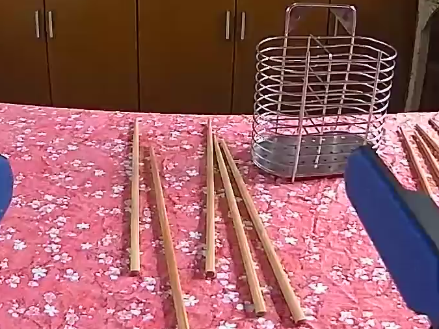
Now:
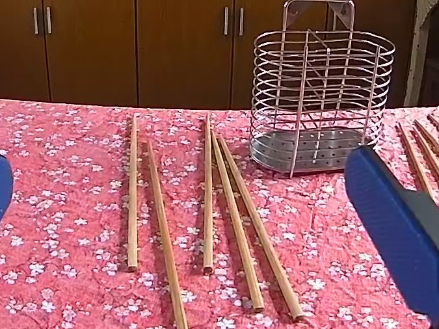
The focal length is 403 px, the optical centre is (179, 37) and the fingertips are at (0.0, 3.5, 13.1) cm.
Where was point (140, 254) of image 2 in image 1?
[142, 259]
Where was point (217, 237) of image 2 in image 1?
[219, 241]
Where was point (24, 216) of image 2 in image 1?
[26, 219]
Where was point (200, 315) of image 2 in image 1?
[202, 318]
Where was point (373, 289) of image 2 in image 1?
[375, 293]
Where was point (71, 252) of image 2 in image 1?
[74, 256]
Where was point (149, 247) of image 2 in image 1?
[151, 251]
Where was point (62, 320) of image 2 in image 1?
[65, 324]
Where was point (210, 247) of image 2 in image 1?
[212, 251]
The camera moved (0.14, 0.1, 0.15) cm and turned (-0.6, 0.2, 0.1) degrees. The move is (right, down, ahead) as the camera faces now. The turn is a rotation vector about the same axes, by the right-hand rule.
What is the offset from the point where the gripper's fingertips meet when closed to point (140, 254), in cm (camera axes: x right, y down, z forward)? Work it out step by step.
Same point in image 1: (142, 259)
Lens distortion: too large to triangulate
Depth by eye ≈ 27.5 cm
Right of the camera ≈ -3.0 cm
Down from the camera ≈ 16.7 cm
Offset = (right, down, depth) − fingertips = (-3.0, 16.7, 27.5) − (0.0, 3.5, 13.1) = (-3.0, 13.2, 14.4) cm
Between the fingers? no
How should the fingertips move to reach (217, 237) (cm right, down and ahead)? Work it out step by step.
Same point in image 1: (219, 241)
Lens distortion: too large to triangulate
Depth by eye ≈ 29.6 cm
Right of the camera ≈ 3.1 cm
Down from the camera ≈ 16.2 cm
Offset = (right, down, depth) − fingertips = (3.1, 16.2, 29.6) − (0.0, 3.5, 13.1) = (3.1, 12.7, 16.5) cm
Between the fingers? no
